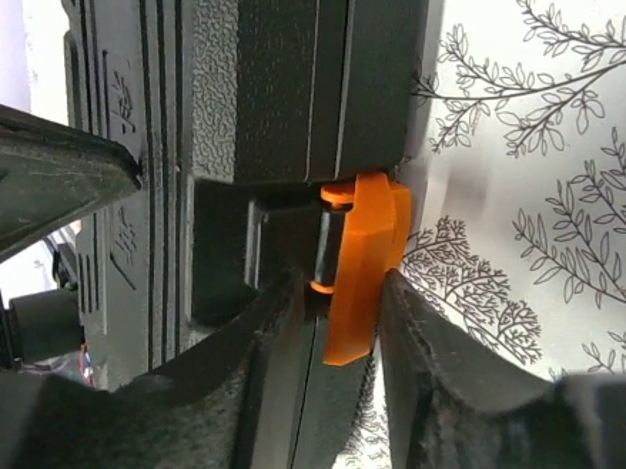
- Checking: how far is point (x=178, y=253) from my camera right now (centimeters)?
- 15.2 cm.
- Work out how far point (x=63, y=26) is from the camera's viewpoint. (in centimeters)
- 48.9 cm.
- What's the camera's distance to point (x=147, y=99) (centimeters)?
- 15.5 cm.
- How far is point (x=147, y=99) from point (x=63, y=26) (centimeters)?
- 40.3 cm.
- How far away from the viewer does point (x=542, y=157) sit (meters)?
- 0.130 m.
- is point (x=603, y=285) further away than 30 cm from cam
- No.
